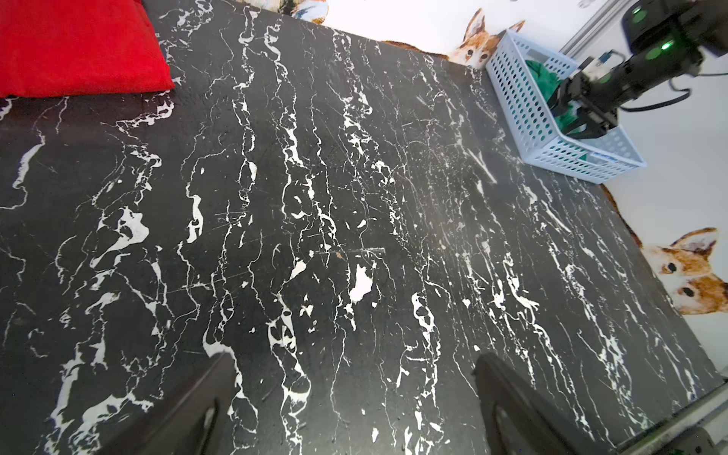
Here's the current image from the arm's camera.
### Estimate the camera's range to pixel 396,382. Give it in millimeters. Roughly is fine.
261mm, roughly.

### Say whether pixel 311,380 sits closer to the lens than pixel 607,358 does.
Yes.

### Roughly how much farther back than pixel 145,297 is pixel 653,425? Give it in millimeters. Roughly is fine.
Pixel 653,425 is 124mm farther back.

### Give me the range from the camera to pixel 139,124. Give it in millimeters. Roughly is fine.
About 289mm.

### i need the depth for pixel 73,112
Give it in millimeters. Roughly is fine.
About 271mm from the camera.

